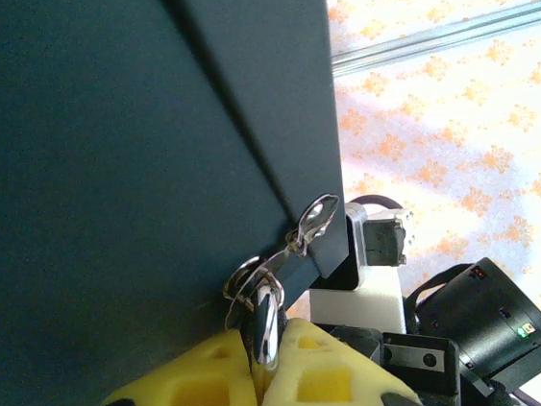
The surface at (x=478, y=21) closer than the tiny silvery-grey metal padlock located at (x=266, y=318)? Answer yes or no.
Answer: no
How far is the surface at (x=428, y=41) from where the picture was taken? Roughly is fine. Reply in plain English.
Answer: I'd say 77cm.
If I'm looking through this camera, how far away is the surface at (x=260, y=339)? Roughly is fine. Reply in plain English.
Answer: Looks like 7cm.
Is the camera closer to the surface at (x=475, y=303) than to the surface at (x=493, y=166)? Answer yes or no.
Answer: yes
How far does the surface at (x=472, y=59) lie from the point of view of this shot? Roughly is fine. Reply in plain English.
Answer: 77cm, roughly.
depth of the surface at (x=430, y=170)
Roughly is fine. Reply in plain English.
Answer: 74cm, roughly.
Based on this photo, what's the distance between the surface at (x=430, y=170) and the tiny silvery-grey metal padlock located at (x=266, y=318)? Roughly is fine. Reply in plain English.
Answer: About 74cm apart.
